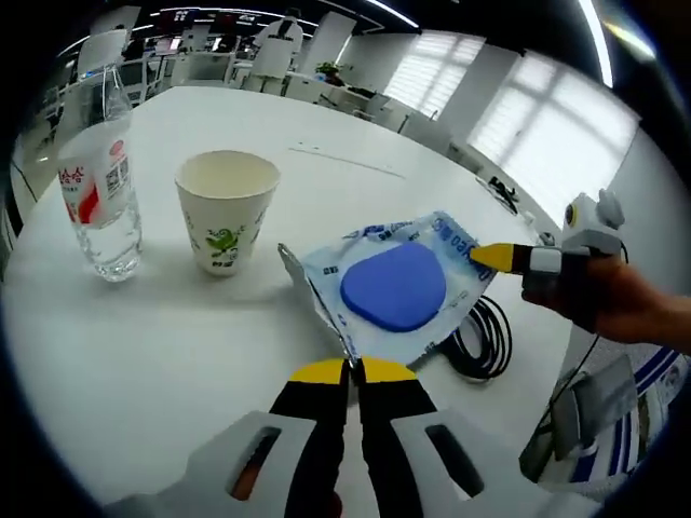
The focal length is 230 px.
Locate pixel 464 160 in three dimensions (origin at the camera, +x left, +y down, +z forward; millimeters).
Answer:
(-1391, -1218, 2417)

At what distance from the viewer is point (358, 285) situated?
0.602ft

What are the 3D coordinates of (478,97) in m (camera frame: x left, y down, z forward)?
(-1.686, -2.151, 2.148)

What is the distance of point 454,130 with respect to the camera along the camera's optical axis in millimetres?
2576

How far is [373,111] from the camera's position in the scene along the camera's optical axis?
9.251 feet

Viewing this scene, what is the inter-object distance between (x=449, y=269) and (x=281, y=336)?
0.560ft

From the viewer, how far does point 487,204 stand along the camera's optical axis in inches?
35.20

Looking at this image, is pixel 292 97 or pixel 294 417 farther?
pixel 292 97

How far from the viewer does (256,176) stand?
0.155 meters

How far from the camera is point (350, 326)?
0.164 meters

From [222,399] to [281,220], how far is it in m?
0.188

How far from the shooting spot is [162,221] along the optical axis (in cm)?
16.5

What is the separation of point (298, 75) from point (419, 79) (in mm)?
2182

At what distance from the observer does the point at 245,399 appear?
11.2 centimetres

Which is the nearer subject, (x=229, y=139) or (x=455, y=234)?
(x=455, y=234)

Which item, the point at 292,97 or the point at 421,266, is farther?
the point at 292,97

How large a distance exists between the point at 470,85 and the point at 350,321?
360.1 centimetres

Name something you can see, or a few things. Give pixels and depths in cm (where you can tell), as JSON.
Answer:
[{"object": "white table", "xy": [163, 356]}, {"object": "paper cup", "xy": [225, 225], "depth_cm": 12.4}, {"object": "water bottle", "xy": [94, 192]}]
